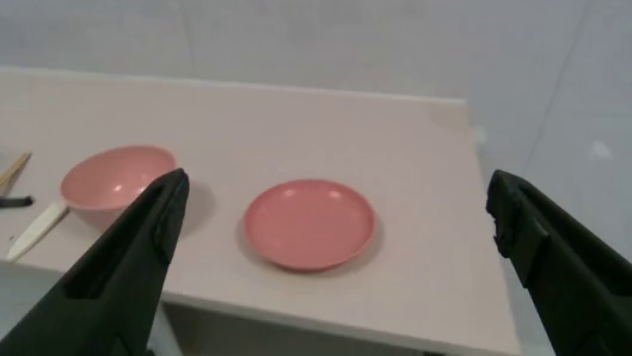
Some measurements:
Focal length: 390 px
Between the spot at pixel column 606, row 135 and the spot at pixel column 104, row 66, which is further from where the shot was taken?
spot at pixel column 104, row 66

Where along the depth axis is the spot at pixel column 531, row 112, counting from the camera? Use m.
0.799

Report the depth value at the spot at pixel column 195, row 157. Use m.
0.641

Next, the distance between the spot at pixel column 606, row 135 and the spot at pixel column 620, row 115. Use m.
0.047

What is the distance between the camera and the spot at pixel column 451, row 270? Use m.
0.448

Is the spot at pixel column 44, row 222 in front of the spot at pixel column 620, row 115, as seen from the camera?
yes

